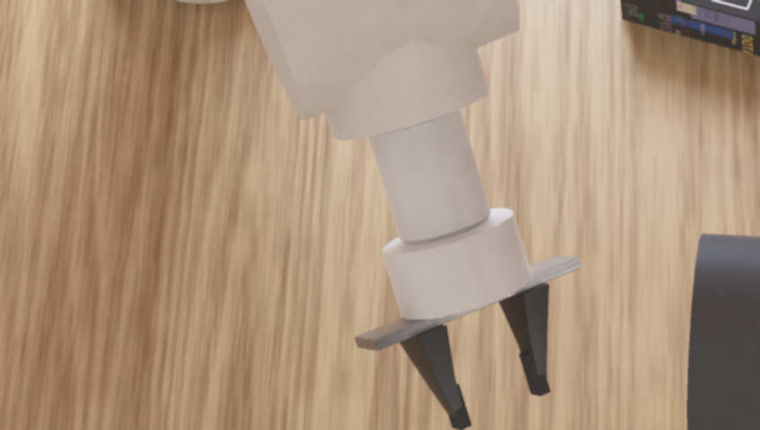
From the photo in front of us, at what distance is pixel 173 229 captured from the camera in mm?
1684

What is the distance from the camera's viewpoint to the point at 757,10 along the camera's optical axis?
1663 millimetres

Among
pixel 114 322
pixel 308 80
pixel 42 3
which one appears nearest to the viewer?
pixel 308 80

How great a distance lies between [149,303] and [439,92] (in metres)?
0.426

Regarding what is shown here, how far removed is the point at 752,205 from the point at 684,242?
48 mm

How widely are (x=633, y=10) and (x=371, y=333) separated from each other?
456 mm

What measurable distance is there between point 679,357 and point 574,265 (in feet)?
0.860

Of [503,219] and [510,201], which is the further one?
[510,201]

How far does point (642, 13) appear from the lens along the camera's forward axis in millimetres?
1703

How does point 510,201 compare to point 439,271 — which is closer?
point 439,271

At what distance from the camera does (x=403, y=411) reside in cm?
159.9

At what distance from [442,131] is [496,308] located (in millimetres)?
338

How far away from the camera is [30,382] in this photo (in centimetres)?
164.2

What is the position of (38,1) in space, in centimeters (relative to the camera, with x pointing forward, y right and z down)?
(178.7, -22.6, -14.1)

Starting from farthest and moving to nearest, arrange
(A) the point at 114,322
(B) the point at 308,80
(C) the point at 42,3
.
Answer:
(C) the point at 42,3, (A) the point at 114,322, (B) the point at 308,80

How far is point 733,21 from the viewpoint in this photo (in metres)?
1.668

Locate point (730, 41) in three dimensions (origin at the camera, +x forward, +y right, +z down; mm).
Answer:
(1689, 220, -109)

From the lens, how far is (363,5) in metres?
1.261

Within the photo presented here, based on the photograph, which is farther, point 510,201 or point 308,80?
point 510,201

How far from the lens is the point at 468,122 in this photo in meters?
1.695

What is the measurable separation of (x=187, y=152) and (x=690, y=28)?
1.072 ft

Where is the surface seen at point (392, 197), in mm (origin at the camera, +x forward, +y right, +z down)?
(1319, 6, -9)

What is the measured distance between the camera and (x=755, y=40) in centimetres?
167.7
